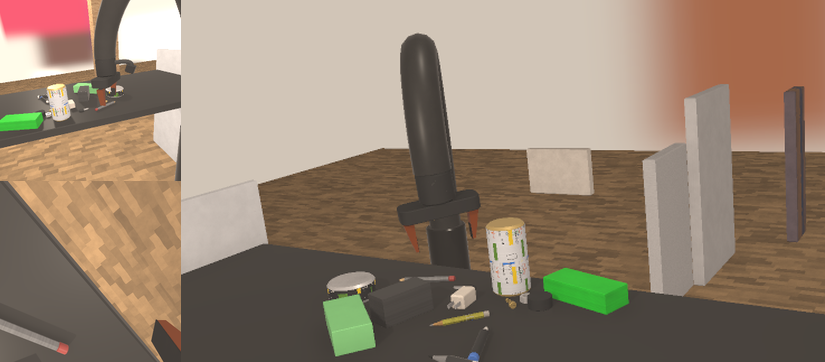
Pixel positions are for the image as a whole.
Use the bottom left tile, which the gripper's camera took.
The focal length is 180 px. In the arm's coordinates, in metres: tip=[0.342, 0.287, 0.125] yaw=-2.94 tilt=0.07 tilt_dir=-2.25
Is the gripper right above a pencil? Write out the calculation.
Pencil: pixel (17, 330)
Where the gripper would land: (68, 294)
Error right in the picture ≈ -0.049 m
Error up in the picture ≈ -0.032 m
Picture right, in the arm's axes = (cos(yaw), sin(yaw)) = (cos(-2.94), sin(-2.94)) = (-0.980, -0.200)
Picture up, in the arm's axes = (-sin(yaw), cos(yaw)) = (0.200, -0.980)
Move = error right × picture right + error up × picture up = -0.049 × (-0.980, -0.200) + (-0.032) × (0.200, -0.980) = (0.042, 0.041) m
Target = tip + move = (0.342, 0.287) + (0.042, 0.041) = (0.384, 0.328) m
Distance to move = √(0.042² + 0.041²) = 0.059 m
Lined up (within 0.02 m)? 0.059 ≥ 0.02, so no
